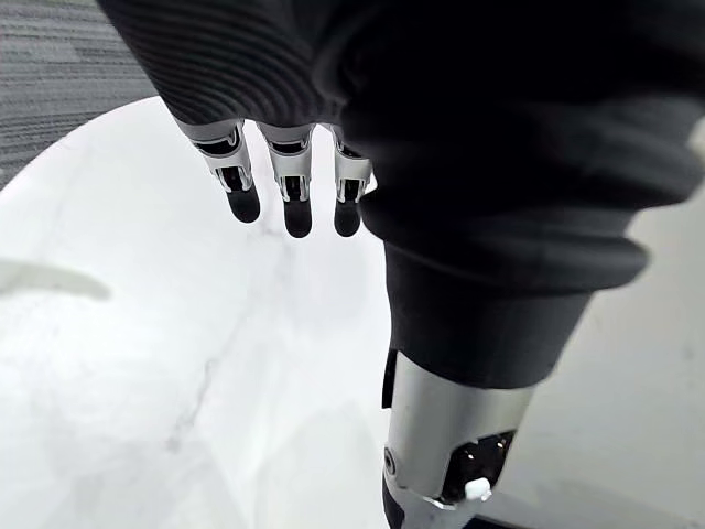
**I'd like to know which is nearer the camera: the spot at pixel (258, 313) or the spot at pixel (15, 333).**
the spot at pixel (15, 333)

**Work out how far the spot at pixel (51, 366) is from the camera's viewpoint.**
23.2 centimeters

**How far from the camera would you say the spot at pixel (399, 369) is?**
7.1 centimeters

**I want to know how far the spot at pixel (15, 333) is from the spot at pixel (317, 258).**
29.2 centimeters

